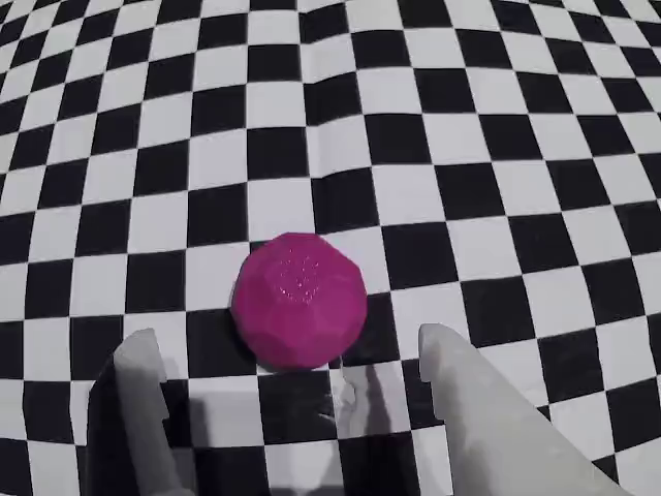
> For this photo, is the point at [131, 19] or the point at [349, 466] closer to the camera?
It looks like the point at [349, 466] is nearer.
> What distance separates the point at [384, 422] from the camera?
147 millimeters from the camera.
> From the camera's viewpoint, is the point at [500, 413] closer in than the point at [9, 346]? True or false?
True.
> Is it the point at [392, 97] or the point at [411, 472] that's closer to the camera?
The point at [411, 472] is the nearer one.
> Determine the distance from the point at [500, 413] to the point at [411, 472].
I get 69 millimeters.
